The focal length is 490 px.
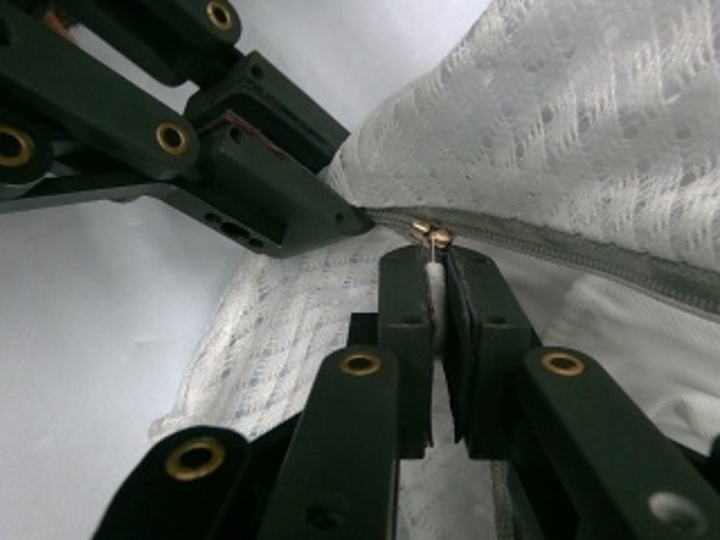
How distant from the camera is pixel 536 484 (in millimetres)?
65

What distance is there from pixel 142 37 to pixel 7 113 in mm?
42

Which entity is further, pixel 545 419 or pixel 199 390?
pixel 199 390

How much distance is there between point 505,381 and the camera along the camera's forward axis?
0.07 meters

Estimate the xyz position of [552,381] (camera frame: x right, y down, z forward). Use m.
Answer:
(0.025, 0.015, 0.063)

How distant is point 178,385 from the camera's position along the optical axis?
11.4cm

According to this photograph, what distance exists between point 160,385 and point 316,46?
4.11 inches

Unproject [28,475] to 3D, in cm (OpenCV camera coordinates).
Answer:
(-7.1, 4.4, 10.8)

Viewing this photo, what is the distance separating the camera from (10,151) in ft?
0.21

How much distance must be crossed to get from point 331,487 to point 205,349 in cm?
7.5

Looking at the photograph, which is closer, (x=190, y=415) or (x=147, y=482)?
(x=147, y=482)

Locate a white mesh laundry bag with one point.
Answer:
(635, 124)

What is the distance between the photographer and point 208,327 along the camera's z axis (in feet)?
0.39

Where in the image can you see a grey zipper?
(635, 289)

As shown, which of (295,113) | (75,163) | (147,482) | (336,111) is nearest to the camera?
(147,482)

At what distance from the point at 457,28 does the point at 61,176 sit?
0.394ft

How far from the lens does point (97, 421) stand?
11.1cm

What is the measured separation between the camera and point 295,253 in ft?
0.37

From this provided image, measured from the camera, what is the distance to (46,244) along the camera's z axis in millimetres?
126
